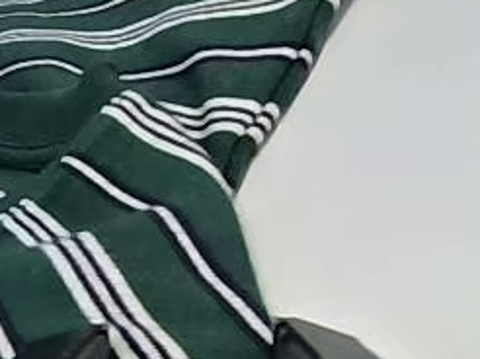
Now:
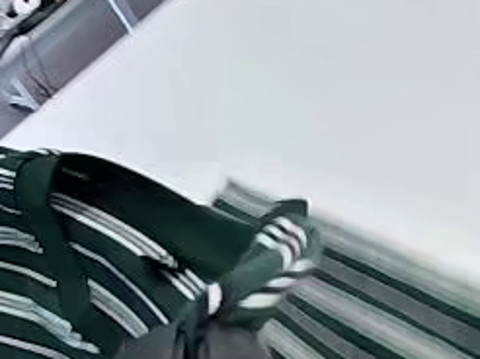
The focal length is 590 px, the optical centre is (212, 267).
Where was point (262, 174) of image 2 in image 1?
out of view
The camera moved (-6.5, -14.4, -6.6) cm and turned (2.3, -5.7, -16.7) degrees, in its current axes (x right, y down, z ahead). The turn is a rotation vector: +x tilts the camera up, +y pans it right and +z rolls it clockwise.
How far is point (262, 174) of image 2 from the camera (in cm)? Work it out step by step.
Match in image 1: out of view, so can't triangulate
Depth by eye ≈ 49.1 cm
